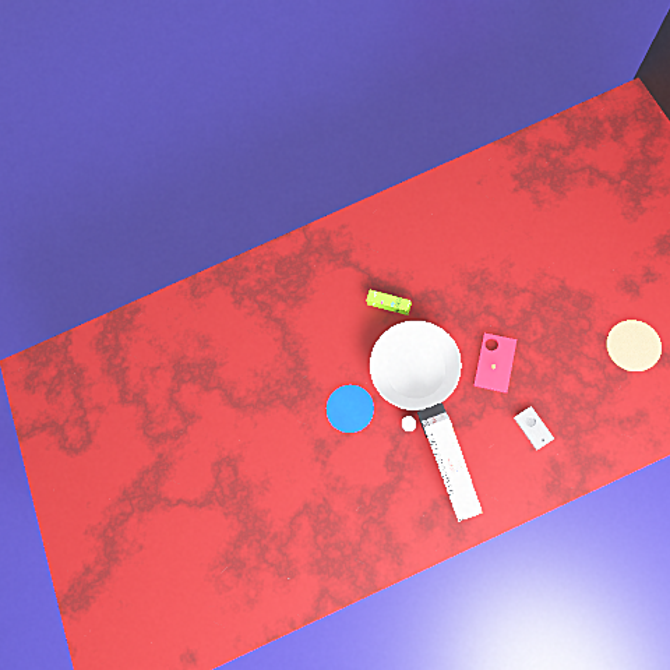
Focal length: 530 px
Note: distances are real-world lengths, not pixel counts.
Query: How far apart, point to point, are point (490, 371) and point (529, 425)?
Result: approximately 12.6 centimeters
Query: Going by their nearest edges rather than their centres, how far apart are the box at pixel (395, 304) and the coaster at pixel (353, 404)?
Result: approximately 17.2 centimeters
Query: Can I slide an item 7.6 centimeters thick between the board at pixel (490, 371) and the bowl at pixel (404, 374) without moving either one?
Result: no
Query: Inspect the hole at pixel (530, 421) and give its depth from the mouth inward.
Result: approximately 0.9 centimeters
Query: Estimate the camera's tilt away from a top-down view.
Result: approximately 18°
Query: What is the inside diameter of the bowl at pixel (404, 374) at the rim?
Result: approximately 17.2 centimeters
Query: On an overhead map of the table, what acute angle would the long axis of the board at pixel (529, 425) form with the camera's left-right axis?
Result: approximately 59°
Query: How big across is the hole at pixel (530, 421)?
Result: approximately 2.0 centimeters
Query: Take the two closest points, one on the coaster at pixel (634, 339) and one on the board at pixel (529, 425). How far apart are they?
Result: approximately 18.9 centimeters
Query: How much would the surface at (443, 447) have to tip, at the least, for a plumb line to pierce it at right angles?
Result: approximately 30°
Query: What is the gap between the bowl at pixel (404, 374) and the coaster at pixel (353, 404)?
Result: approximately 3.6 centimeters
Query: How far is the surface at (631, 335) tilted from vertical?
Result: approximately 90°
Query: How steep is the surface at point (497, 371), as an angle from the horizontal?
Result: approximately 3°
